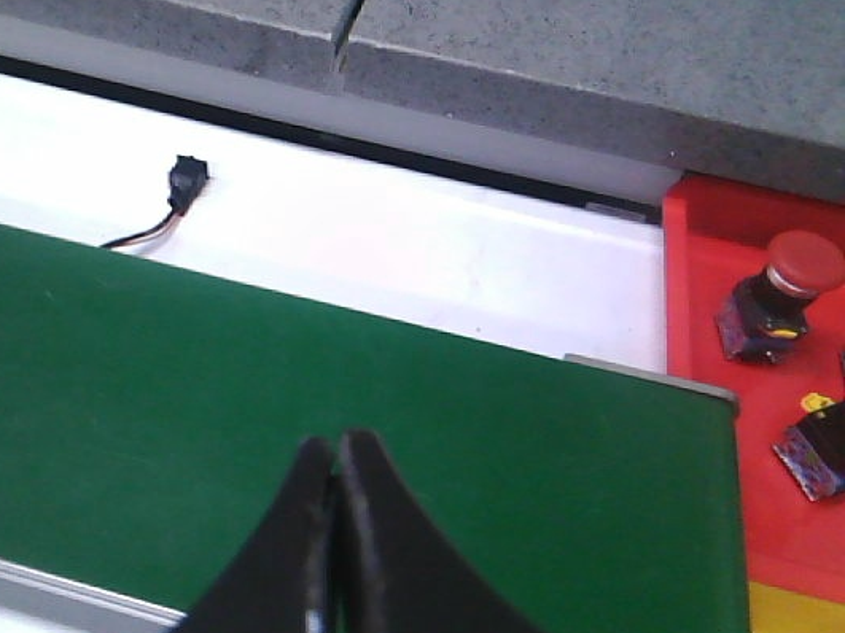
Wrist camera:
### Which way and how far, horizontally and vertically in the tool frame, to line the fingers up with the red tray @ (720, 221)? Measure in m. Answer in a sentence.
The sideways and vertical offset from the gripper's axis to the red tray @ (720, 221) is 0.236 m to the right and 0.066 m down.

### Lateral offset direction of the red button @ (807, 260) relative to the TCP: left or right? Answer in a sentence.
With the gripper as reference, the red button @ (807, 260) sits to the right.

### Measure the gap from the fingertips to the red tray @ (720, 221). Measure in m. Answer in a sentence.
The separation between the fingertips and the red tray @ (720, 221) measures 0.449 m.

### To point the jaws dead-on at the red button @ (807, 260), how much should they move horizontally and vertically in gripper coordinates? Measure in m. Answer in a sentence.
Aligning the claw with the red button @ (807, 260) in the tool frame takes 0.232 m to the right and 0.056 m down.

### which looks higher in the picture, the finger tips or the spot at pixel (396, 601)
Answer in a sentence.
The finger tips are higher in the picture.

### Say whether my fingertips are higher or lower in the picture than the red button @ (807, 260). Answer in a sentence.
In the picture, the fingertips appear lower than the red button @ (807, 260).

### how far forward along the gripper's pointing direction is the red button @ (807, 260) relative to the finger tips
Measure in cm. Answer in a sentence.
In the pointing direction, the distance still to close between the jaws and the red button @ (807, 260) is 27.6 cm.

